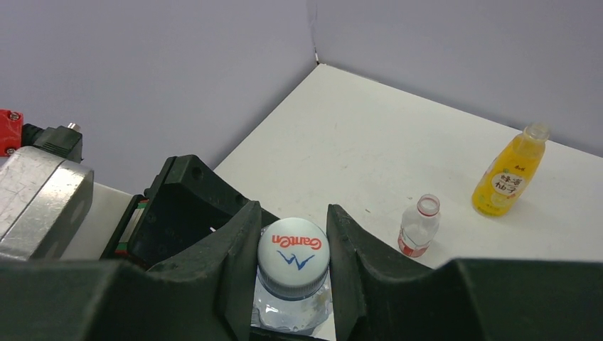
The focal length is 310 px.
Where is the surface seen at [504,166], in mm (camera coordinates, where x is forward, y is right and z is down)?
(493, 331, -5)

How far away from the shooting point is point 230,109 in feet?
2.566

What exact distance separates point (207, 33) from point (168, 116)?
191 millimetres

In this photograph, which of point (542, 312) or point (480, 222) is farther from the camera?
point (480, 222)

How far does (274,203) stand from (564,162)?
61.3 centimetres

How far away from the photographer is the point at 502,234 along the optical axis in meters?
0.570

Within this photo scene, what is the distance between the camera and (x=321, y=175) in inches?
28.67

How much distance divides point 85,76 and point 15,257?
20.51 inches

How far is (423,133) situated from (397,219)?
237 millimetres

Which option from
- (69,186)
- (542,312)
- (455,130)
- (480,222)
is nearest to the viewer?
(542,312)

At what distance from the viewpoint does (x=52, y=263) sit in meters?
0.034

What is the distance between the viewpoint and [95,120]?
54.7 centimetres

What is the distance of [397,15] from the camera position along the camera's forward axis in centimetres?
68.3

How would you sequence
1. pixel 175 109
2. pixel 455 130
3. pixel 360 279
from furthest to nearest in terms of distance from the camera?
pixel 455 130
pixel 175 109
pixel 360 279

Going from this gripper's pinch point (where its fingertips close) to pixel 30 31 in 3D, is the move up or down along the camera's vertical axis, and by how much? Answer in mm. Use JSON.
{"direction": "up", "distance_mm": 214}

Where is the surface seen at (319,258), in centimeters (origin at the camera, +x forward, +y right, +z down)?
(12.4, 0.8, 3.5)

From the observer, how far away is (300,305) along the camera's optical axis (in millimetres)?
133

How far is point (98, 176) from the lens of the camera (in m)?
0.596

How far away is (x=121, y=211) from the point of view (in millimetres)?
158

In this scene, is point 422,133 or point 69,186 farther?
point 422,133

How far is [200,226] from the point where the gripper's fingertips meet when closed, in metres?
0.070

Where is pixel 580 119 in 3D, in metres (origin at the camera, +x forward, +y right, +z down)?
(0.595, 0.549, -0.098)

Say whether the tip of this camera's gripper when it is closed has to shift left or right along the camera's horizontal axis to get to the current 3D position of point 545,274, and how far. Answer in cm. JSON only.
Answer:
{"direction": "right", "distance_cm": 3.0}

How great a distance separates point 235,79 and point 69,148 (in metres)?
0.669

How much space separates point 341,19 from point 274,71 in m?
0.219

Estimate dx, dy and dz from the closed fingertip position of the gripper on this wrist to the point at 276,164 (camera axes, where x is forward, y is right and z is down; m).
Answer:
(0.627, -0.055, -0.032)

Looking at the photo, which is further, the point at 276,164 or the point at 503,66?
the point at 276,164
